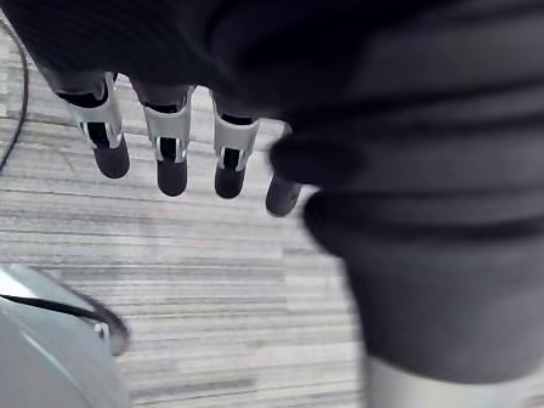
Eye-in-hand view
the spot at [139, 364] to the spot at [57, 134] straight line (cm) ... 38.9
the spot at [279, 389] to the spot at [349, 188] straight line (cm) ... 63.5
the spot at [208, 234] to the spot at [428, 3] straight line (cm) ... 61.8
the spot at [428, 3] vs the spot at [349, 188] closest ... spot at [428, 3]
